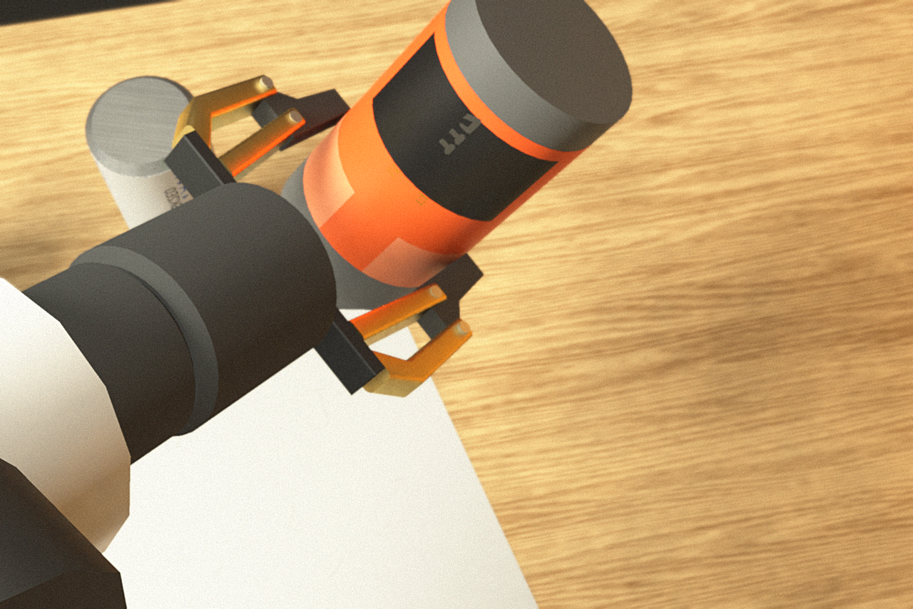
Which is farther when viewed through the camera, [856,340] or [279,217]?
[856,340]

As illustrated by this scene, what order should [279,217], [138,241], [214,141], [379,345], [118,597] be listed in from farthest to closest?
[214,141]
[379,345]
[279,217]
[138,241]
[118,597]

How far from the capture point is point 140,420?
317mm

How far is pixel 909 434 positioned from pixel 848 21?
25.7cm

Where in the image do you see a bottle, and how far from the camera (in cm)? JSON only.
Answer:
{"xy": [457, 140], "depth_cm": 39.6}

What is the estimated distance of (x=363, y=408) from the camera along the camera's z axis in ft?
2.189

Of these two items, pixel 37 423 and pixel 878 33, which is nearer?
pixel 37 423

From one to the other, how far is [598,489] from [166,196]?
258 mm

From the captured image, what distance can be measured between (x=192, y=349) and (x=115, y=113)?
0.918ft

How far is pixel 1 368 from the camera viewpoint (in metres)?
0.275

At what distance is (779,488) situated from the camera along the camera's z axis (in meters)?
0.653

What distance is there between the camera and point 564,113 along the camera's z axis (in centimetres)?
38.2

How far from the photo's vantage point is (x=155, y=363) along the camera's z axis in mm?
320

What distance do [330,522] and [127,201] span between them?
0.187 meters

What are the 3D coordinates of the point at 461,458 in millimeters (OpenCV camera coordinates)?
(2, 79, 657)

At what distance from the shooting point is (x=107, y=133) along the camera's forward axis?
1.890 feet

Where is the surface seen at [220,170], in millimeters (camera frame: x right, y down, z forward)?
(-72, -41, 391)

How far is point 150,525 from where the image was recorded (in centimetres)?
64.2
